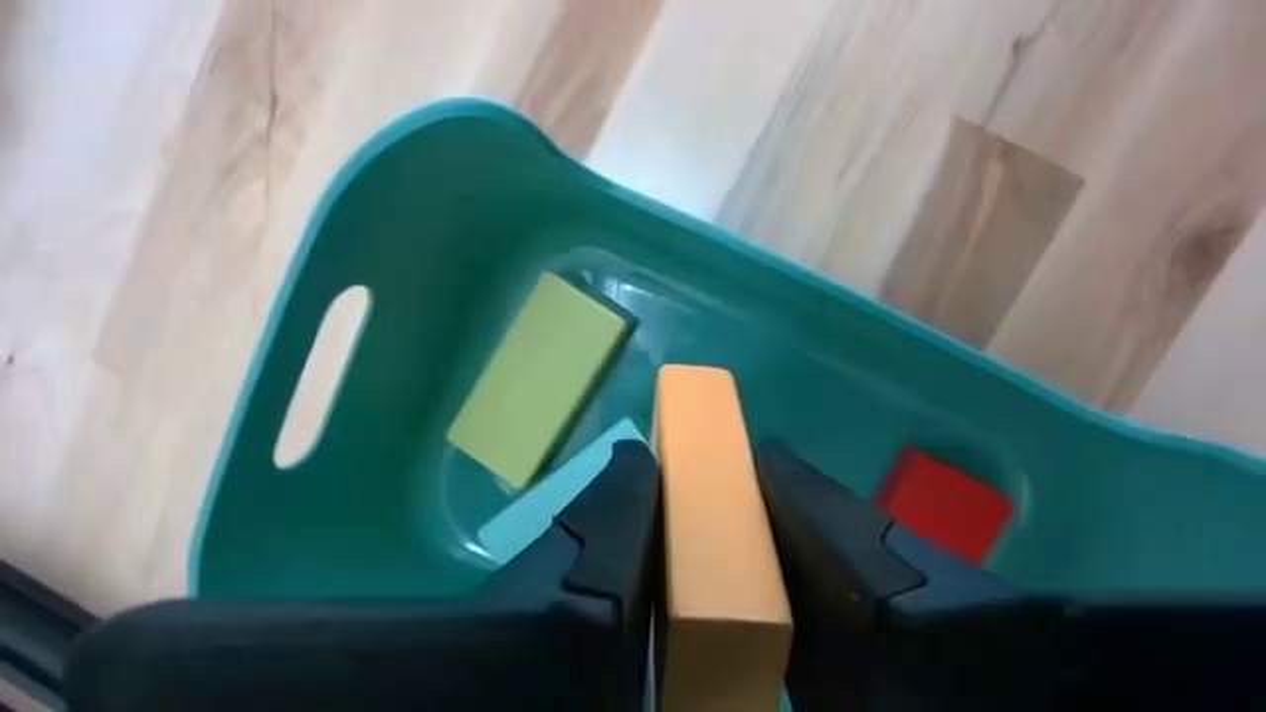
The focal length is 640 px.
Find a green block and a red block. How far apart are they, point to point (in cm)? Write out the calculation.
Green block: pixel (564, 335), depth ≈ 18.6 cm
Red block: pixel (934, 497), depth ≈ 17.7 cm
Gap in the image plane ≈ 11.3 cm
Depth gap = 18.6 - 17.7 = 0.9 cm
Total distance = √(gap in the image plane² + depth gap²) = √(11.3² + 0.9²) = 11.3 cm
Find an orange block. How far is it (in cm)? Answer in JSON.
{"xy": [726, 641], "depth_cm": 6.9}
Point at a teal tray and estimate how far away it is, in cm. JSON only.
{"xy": [459, 208], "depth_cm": 15.6}
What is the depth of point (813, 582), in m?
0.071
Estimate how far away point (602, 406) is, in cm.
20.1
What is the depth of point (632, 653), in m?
0.063
